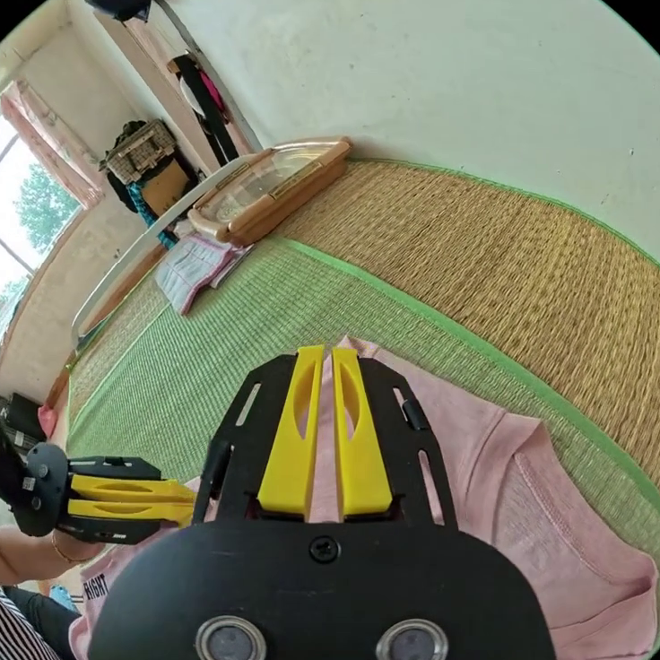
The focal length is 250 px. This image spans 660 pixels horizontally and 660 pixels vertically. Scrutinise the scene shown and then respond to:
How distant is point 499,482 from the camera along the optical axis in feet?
0.407

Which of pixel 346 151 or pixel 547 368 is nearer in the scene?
pixel 547 368

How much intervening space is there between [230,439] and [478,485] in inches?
6.25

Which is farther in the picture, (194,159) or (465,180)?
(194,159)

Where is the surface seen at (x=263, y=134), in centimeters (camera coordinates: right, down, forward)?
(-19.8, -60.7, 62.8)

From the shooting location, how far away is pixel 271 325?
28.8 centimetres

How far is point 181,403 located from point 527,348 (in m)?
0.376

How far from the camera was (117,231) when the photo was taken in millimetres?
1782

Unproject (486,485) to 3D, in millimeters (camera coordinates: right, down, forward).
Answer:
(106, 100, 127)

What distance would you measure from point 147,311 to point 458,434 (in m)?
0.596

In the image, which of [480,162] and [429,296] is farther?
[480,162]

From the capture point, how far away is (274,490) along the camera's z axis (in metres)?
0.056

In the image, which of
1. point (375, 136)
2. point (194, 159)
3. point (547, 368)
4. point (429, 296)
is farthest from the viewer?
point (194, 159)

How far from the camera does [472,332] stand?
0.195m

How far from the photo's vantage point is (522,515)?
10.6 cm

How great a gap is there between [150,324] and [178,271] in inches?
4.86

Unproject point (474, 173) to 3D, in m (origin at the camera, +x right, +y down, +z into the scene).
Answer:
(0.220, -0.243, 0.308)

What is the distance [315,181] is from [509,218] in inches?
12.50

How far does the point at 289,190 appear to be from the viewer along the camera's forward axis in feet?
1.236

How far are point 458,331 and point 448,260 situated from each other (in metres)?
0.089

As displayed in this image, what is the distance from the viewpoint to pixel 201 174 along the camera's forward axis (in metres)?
1.486

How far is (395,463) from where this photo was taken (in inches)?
2.55

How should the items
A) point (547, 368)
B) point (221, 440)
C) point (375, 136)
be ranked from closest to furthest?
point (221, 440), point (547, 368), point (375, 136)
